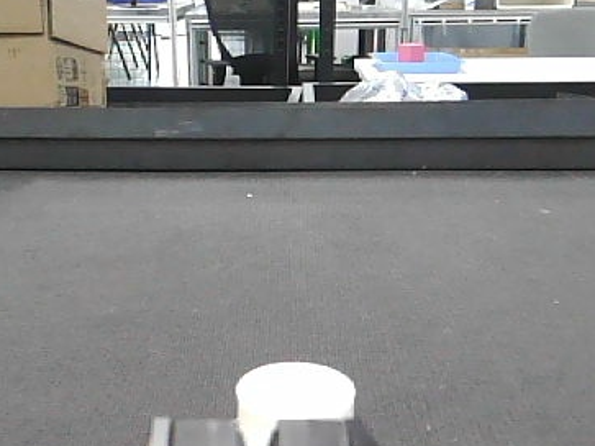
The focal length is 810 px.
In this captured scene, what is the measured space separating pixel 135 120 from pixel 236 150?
12.0cm

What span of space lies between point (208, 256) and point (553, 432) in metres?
0.329

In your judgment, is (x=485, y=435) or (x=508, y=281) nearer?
(x=485, y=435)

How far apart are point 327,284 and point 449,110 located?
1.339 ft

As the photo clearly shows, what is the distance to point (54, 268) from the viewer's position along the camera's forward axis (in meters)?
0.632

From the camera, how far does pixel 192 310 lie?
0.552m

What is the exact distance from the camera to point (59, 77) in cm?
95.9

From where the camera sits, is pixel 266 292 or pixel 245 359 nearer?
pixel 245 359

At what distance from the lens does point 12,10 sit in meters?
0.921

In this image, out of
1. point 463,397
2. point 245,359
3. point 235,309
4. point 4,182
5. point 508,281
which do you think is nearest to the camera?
point 463,397

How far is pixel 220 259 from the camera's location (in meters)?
0.654

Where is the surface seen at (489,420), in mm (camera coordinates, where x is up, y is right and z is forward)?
(-101, 98, 417)

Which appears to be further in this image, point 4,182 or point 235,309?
point 4,182

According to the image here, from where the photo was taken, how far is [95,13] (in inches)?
44.08

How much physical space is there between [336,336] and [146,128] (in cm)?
48.6

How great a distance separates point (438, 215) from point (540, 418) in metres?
0.370

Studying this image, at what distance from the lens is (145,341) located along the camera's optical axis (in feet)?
1.651

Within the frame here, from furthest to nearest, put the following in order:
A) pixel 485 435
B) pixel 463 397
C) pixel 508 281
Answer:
pixel 508 281 > pixel 463 397 > pixel 485 435

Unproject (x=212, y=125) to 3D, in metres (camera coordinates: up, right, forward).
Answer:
(0.110, -0.097, 0.918)

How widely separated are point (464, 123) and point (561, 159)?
0.383ft

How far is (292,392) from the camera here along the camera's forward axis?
0.276 meters

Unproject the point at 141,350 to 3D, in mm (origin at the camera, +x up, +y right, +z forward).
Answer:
(-79, -96, 493)

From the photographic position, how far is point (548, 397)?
44.3cm
